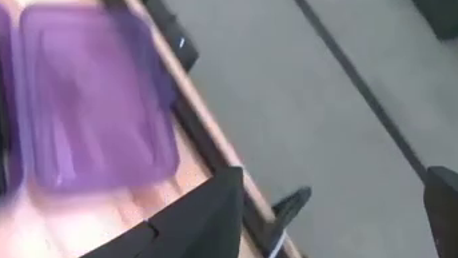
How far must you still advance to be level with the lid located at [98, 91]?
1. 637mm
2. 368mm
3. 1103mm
2. 368mm
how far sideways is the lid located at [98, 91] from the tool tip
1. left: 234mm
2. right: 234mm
1. left: 234mm
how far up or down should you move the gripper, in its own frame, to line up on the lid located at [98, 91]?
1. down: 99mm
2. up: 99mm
1. down: 99mm
